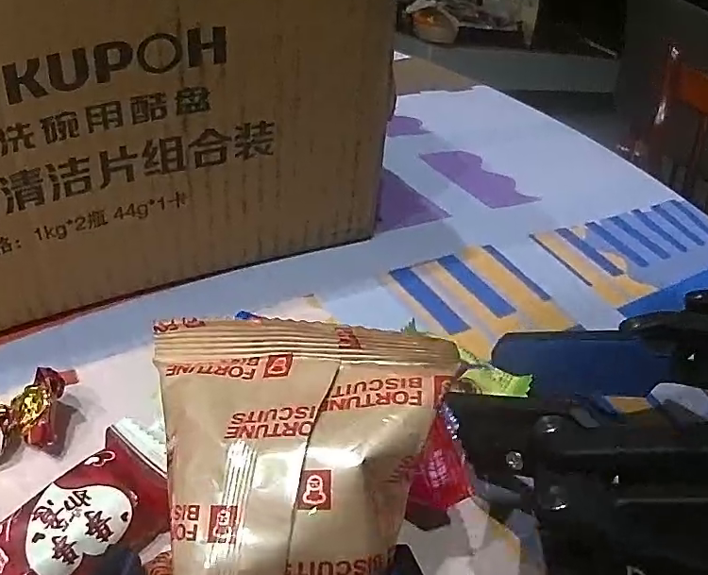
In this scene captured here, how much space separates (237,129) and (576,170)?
0.236 m

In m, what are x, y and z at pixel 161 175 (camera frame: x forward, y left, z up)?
(0.175, 0.059, 0.037)

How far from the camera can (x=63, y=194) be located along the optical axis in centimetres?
16.0

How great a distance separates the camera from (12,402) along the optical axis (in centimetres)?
14.2

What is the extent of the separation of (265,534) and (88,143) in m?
0.125

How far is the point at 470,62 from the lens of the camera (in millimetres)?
2237

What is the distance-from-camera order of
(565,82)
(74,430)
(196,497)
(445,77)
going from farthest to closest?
(565,82)
(445,77)
(74,430)
(196,497)

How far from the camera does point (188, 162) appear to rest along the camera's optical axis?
17.7 cm

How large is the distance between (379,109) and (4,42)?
0.407ft

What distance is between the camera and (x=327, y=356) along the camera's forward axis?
107 millimetres

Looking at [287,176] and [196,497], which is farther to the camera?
[287,176]

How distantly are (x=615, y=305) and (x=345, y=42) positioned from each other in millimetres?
146

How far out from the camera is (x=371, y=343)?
10.8 cm

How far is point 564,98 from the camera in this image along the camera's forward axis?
274.4cm

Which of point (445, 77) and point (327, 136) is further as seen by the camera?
point (445, 77)

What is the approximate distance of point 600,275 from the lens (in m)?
0.243

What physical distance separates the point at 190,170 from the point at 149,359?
0.204 feet

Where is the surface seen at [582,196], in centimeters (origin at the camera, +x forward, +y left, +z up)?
(30.8, -12.9, 5.5)

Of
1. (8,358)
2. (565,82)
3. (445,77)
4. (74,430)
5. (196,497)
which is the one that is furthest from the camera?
(565,82)

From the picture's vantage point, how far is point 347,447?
0.095 m

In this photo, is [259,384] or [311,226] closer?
[259,384]

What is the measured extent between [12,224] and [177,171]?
0.177ft

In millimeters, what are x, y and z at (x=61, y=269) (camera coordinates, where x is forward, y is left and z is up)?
(174, 95, 9)
